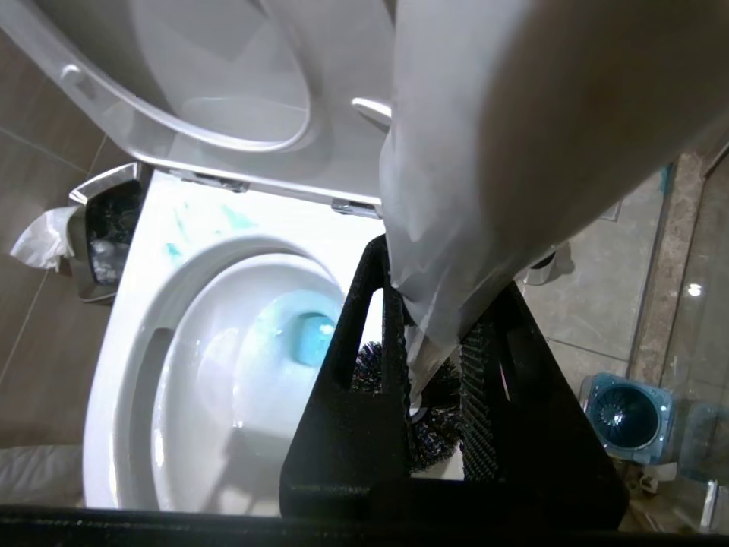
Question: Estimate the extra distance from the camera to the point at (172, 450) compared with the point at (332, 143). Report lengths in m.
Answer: Something like 0.210 meters.

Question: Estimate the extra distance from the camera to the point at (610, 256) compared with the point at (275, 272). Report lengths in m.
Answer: Something like 0.210 meters.

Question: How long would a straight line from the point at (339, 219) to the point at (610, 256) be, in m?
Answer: Around 0.577 meters.

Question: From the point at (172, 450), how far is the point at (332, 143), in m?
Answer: Close to 0.459 meters.

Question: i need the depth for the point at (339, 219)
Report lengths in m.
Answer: About 0.552 meters from the camera.

